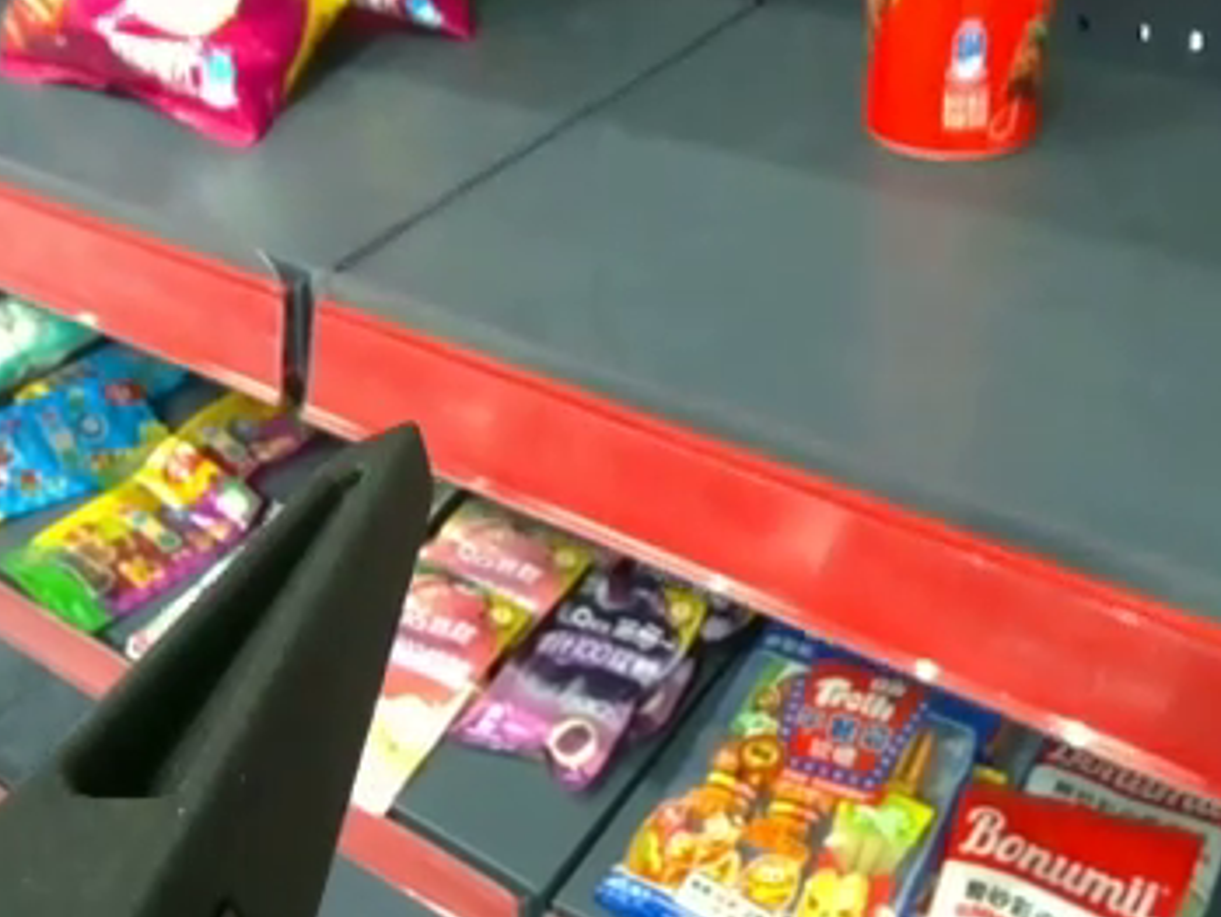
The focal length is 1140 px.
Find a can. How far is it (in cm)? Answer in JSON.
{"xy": [960, 12], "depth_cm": 38.2}
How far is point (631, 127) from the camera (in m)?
0.450
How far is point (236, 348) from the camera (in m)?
0.382
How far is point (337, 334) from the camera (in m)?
0.356
